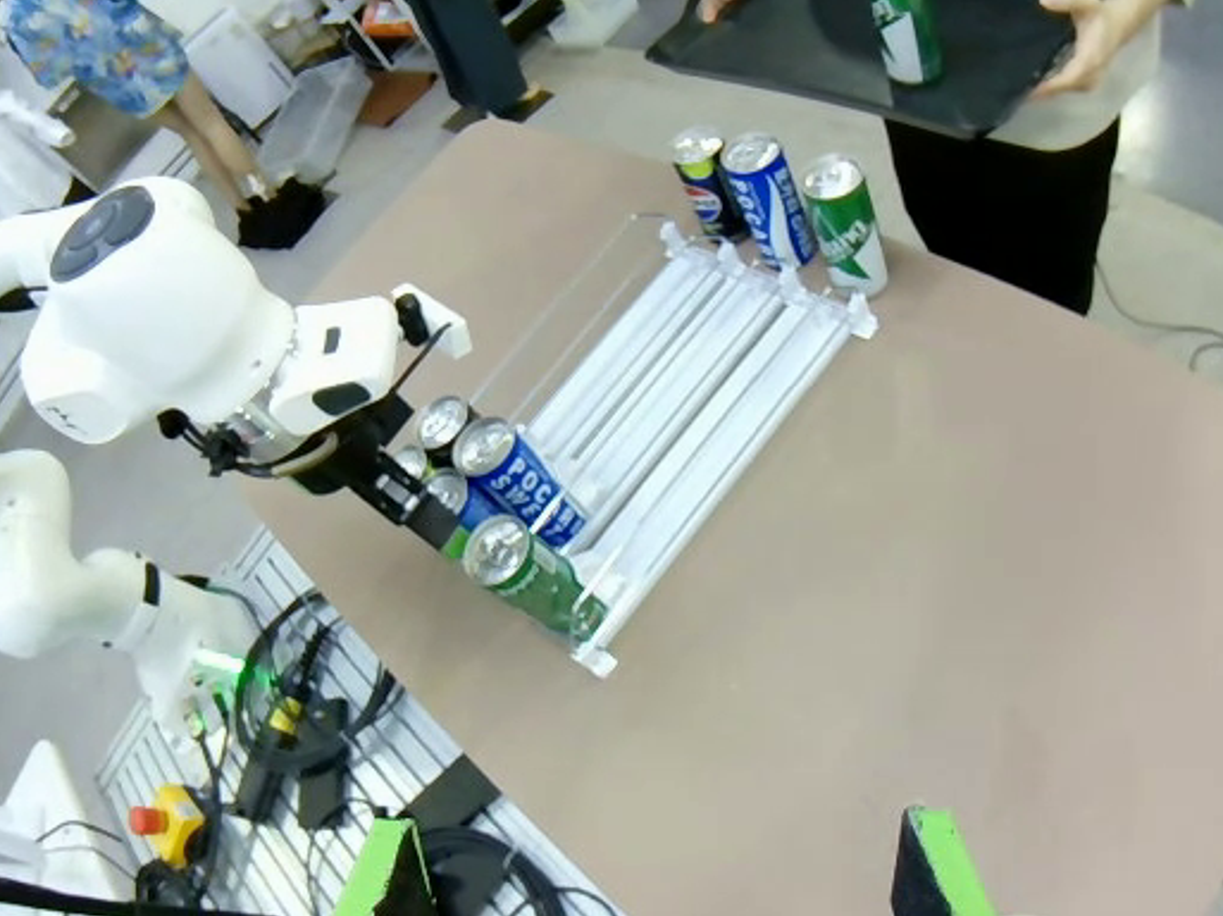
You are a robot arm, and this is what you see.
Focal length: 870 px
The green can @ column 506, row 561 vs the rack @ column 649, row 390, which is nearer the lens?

the green can

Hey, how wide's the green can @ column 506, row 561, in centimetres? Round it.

approximately 5 cm

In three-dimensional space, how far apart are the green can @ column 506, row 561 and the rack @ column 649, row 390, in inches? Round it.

approximately 10 in

